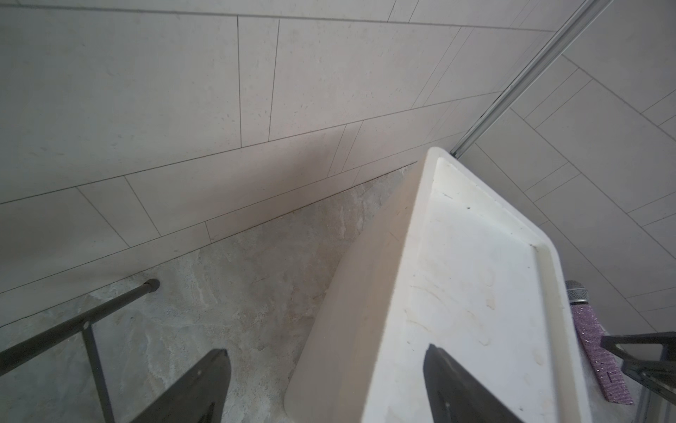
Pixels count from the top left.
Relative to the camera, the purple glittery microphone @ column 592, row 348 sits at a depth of 52 cm.
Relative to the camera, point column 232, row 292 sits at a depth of 39 cm.
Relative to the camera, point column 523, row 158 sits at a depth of 67 cm.
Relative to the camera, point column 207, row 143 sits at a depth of 26 cm.
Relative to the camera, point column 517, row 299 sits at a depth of 23 cm.
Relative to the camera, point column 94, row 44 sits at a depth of 16 cm.
